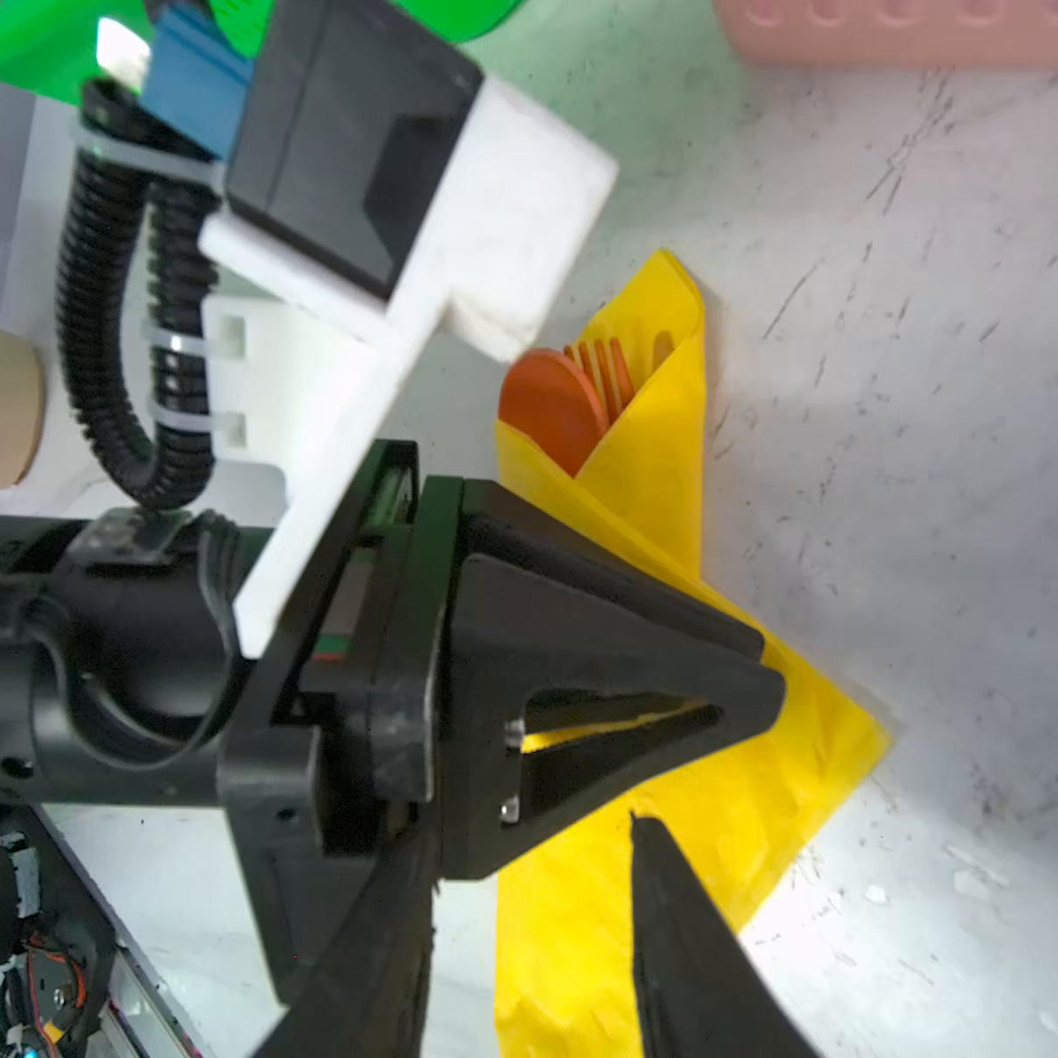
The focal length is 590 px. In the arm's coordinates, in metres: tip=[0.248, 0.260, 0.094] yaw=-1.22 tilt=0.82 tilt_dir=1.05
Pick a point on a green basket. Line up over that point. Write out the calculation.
Green basket: pixel (18, 41)
Spot straight below the gripper: (627, 781)
Offset right in the picture ~ -0.207 m
Offset up in the picture ~ 0.228 m
Picture right, in the arm's axes = (cos(yaw), sin(yaw)) = (cos(-1.22), sin(-1.22)) = (0.344, -0.939)
Picture up, in the arm's axes = (-sin(yaw), cos(yaw)) = (0.939, 0.344)
Move = offset right * picture right + offset up * picture up = -0.207 * (0.344, -0.939) + 0.228 * (0.939, 0.344) = (0.143, 0.273) m
New position = tip + move = (0.248, 0.260) + (0.143, 0.273) = (0.391, 0.533) m
Distance to move = sqrt(0.143**2 + 0.273**2) = 0.308 m
Lined up before moving (within 0.02 m)? 0.308 >= 0.02, so no
